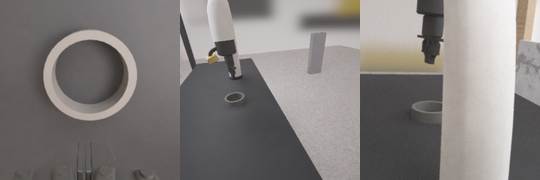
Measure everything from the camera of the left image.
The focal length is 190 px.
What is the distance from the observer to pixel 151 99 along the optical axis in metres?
0.224

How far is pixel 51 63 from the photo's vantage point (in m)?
0.183

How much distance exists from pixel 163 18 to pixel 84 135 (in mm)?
157

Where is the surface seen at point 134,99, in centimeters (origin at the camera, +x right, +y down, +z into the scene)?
(5.1, 1.1, 22.4)

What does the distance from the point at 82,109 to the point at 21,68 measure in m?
0.081

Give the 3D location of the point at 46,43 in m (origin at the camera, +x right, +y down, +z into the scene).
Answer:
(-0.046, -0.049, 0.200)

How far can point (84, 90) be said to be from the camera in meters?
0.218

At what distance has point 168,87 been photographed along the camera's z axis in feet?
0.719

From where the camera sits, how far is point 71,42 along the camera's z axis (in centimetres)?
17.7

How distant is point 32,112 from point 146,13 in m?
0.165

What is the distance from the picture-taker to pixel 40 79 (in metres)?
0.213

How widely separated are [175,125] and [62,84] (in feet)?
0.470

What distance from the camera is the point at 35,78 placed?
0.212 m

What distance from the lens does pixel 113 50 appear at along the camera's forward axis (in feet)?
0.669

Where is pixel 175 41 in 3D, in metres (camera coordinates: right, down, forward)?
(0.088, -0.050, 0.202)

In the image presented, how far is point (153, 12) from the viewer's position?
7.57 inches
